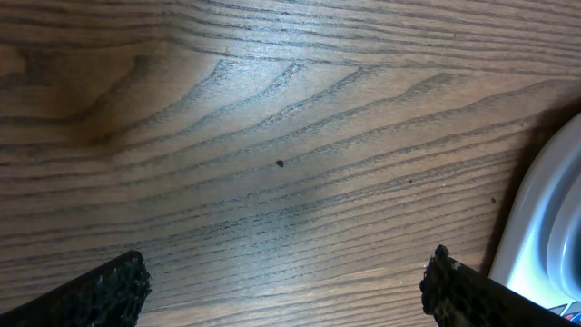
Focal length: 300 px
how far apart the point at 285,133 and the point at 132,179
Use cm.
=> 7.0cm
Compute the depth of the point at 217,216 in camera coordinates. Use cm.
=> 14.1cm
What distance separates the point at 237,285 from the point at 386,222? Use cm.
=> 9.2cm
